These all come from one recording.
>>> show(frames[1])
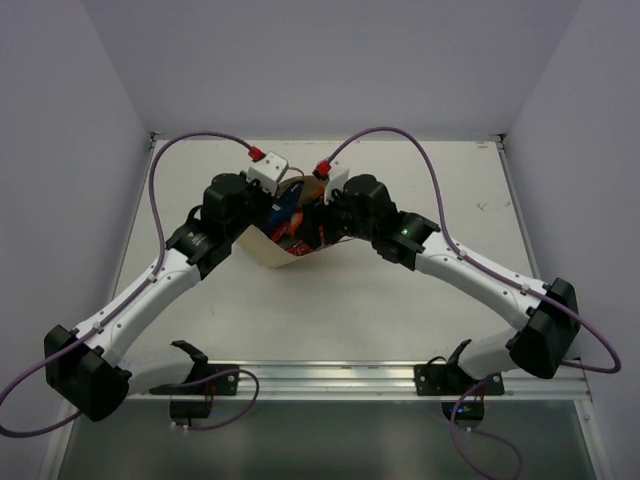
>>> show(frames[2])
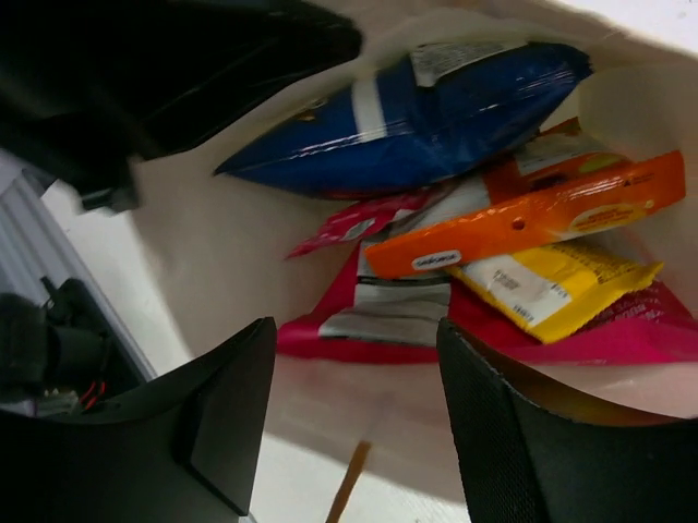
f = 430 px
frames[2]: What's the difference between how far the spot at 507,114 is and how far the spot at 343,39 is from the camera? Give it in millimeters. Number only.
30

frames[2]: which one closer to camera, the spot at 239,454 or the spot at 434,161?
spot at 239,454

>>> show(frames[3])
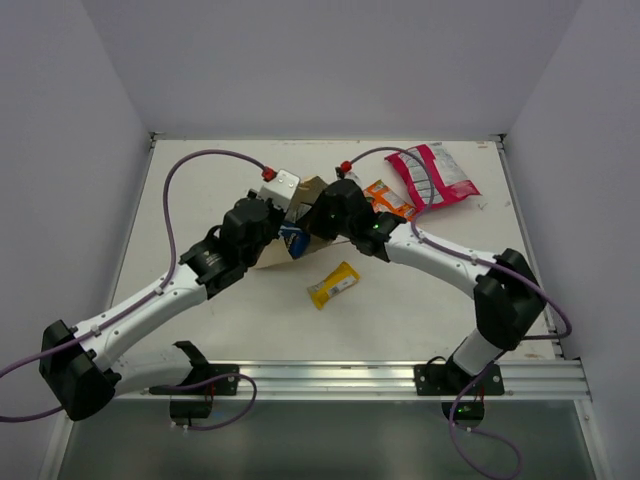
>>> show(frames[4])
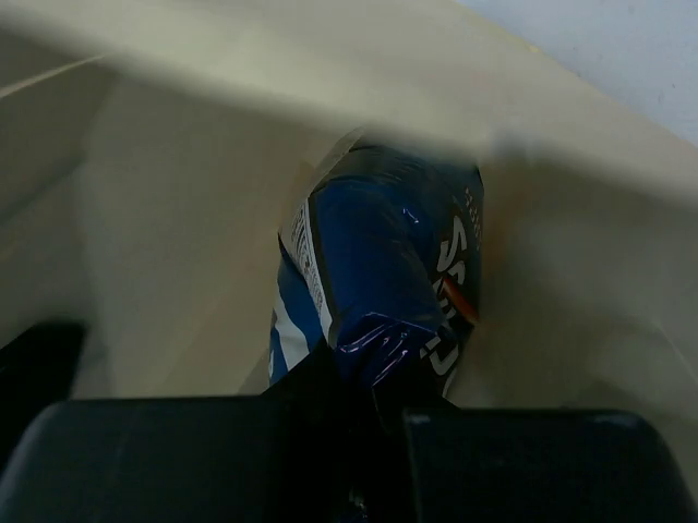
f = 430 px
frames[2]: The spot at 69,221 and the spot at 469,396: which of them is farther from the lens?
spot at 69,221

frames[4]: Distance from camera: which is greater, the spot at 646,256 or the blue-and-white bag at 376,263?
spot at 646,256

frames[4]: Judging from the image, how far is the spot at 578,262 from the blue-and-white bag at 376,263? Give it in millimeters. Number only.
191

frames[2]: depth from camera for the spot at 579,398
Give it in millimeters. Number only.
78

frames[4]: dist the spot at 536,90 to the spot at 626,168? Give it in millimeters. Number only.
69

